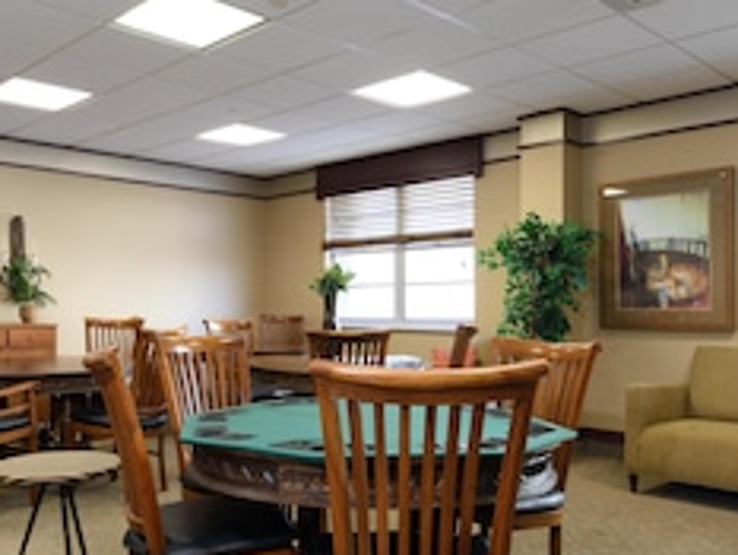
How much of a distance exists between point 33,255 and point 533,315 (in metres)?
4.45

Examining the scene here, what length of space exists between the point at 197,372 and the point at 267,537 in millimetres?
1283

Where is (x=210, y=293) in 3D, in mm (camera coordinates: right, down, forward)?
(-1810, 200, 8144)

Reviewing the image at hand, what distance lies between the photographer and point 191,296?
26.1 feet

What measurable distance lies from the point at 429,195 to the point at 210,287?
8.48ft

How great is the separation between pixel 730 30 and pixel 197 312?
5504 millimetres

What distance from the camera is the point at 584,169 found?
6.30 metres

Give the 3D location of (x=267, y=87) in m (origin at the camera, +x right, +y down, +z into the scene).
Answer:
(-0.74, -1.29, 5.23)

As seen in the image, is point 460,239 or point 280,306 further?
point 280,306

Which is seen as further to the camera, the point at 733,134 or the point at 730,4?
the point at 733,134

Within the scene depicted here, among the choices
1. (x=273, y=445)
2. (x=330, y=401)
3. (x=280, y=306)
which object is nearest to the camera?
(x=330, y=401)

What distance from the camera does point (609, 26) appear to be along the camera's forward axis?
4.38m

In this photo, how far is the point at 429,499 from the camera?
164cm

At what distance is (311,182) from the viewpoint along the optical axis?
27.3ft

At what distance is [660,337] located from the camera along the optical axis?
5.87 m

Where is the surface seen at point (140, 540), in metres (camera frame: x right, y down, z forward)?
(-0.66, 0.76, 2.03)

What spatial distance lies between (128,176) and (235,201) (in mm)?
1421

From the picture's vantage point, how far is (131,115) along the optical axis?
5.84m

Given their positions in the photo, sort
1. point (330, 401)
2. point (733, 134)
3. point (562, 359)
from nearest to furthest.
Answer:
point (330, 401) → point (562, 359) → point (733, 134)

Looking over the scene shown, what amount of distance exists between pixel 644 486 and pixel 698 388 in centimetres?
80

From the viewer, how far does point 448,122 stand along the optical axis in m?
6.43

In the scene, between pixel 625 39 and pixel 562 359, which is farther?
pixel 625 39

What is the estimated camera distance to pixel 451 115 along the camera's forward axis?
6214mm
